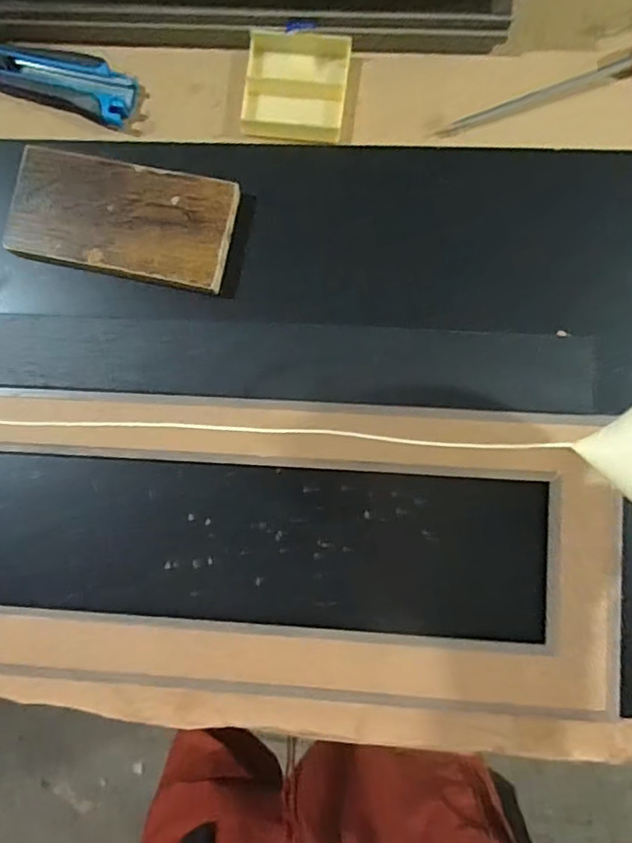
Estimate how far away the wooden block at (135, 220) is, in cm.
39.5
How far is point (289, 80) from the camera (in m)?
0.386
